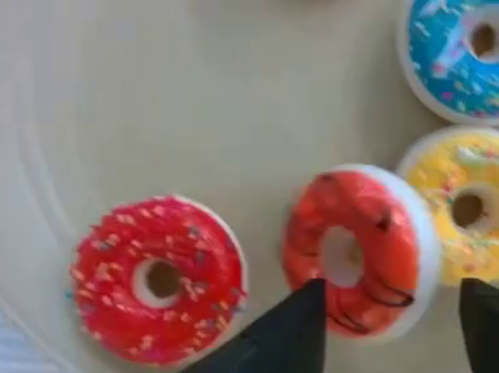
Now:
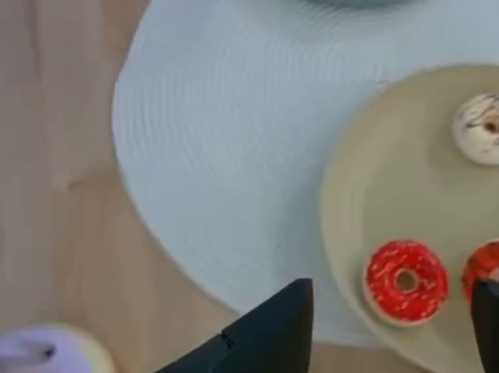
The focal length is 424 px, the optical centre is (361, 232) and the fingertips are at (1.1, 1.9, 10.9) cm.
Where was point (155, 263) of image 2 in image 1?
out of view
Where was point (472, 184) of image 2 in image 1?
[291, 46]
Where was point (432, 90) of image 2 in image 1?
out of view
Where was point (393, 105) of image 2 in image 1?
out of view
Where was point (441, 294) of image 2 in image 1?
[222, 305]
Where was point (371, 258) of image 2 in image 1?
[78, 254]
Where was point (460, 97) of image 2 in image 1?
out of view
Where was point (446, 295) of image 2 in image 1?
[236, 303]
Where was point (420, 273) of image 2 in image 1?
[184, 264]
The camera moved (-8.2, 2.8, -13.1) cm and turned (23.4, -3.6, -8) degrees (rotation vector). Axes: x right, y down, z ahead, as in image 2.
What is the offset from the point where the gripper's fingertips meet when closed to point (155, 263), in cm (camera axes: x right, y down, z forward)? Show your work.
Same point in image 1: out of view, so can't triangulate
Depth by eye ~ 26.4 cm
Right of the camera = (x - centre x) * depth / focal length = (155 - 361) * 26.4 / 424 = -12.8 cm
Down from the camera = (y - centre y) * depth / focal length = (263 - 232) * 26.4 / 424 = 1.9 cm
Offset = (right, down, depth) - fingertips = (-12.8, 1.9, 26.4) - (1.1, 1.9, 10.9) = (-13.9, 0.0, 15.5) cm
If I closed now, would that point be between the fingertips? no
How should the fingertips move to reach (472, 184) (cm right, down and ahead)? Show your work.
Same point in image 1: (291, 46)
Lens distortion: small
With the camera's turn undone = (291, 46) rotated by (-23.4, 3.6, 8) degrees = (336, 225)
Disparity in x = 336 - 472 = -136 px
Pixels from centre = 336 - 361 = -25 px
Depth = (focal length * move right - pixels from centre * move ahead) / disparity = (424 * (-8.2) - (-25) * (-13.1)) / (-136) = (-3476.8 - 327.5) / (-136) = -3804.3 / (-136) = 28.0 cm
Right of the camera = (x - centre x) * depth / focal length = (472 - 361) * 28.0 / 424 = 7.3 cm
Down from the camera = (y - centre y) * depth / focal length = (184 - 232) * 28.0 / 424 = -3.2 cm
Offset = (right, down, depth) - fingertips = (7.3, -3.2, 28.0) - (1.1, 1.9, 10.9) = (6.2, -5.1, 17.1) cm
If I closed now, would that point be between the fingertips? no
